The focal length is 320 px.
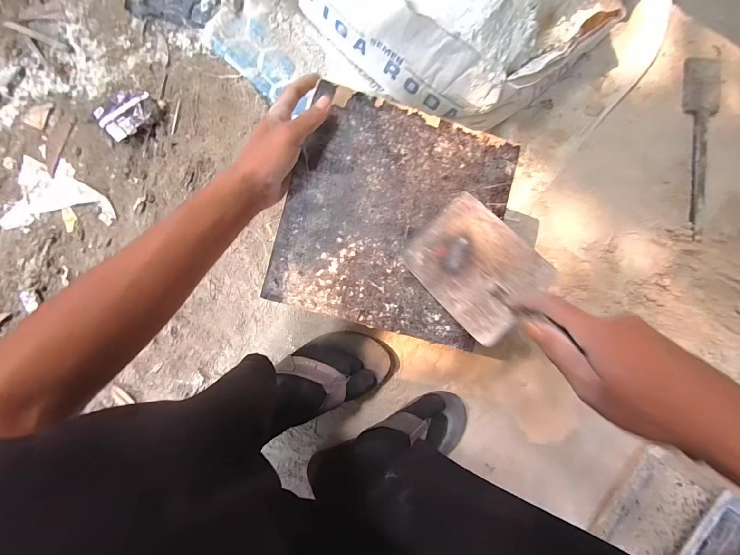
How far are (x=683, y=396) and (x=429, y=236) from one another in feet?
0.771

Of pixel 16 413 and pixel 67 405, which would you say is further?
pixel 67 405

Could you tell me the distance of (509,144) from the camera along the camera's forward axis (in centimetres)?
37.2

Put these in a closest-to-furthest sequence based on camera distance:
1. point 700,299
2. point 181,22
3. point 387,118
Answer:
point 387,118
point 181,22
point 700,299

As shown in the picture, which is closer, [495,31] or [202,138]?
[495,31]

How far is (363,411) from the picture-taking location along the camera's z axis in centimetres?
53.0

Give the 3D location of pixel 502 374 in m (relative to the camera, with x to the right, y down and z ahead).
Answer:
(0.228, 0.167, 0.558)

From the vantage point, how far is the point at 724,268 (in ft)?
1.791

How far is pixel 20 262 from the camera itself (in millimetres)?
478

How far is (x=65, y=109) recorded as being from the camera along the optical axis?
0.478 meters

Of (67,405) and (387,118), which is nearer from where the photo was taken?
(67,405)

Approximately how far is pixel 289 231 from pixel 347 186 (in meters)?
0.079

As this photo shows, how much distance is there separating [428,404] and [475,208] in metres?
0.319

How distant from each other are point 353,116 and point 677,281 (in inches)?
24.31

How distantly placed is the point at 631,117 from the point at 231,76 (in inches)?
25.87

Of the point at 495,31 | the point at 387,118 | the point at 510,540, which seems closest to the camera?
the point at 510,540

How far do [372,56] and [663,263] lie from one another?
589 millimetres

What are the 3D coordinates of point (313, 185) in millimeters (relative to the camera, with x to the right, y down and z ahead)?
(-61, -100, 350)

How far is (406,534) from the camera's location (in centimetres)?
31.9

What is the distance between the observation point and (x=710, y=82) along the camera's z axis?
1.764ft

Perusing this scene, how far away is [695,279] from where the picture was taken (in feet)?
1.842

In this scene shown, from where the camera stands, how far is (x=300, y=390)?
44.8cm

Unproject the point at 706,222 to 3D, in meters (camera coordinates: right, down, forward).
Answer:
(0.586, -0.096, 0.565)
